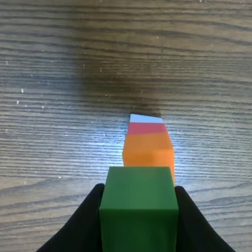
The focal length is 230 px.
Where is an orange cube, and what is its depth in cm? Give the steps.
Position in the image: (150, 157)
Edges: (123, 158), (173, 156)
Apparent size = √((173 - 123)² + (158 - 156)²) = 50 px
Actual size ≈ 2.6 cm
Depth = focal length × actual size / apparent size = 230 × 2.6 / 50 = 12.0 cm
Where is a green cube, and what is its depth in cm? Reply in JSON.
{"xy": [139, 203], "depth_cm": 8.2}
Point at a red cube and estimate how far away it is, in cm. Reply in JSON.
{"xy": [145, 129], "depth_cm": 14.8}
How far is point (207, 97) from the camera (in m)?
0.184
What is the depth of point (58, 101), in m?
0.186
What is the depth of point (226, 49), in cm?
17.3
